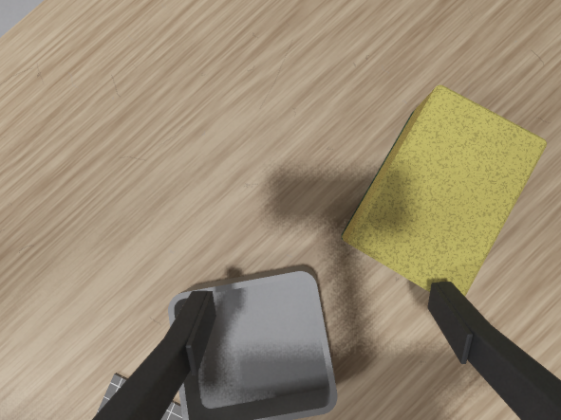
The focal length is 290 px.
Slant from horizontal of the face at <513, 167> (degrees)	0°
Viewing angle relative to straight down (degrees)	6°
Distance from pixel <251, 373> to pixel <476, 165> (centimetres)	15.8cm
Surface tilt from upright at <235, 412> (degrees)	0°
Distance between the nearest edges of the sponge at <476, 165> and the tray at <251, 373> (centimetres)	2.5cm
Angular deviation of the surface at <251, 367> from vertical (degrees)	90°
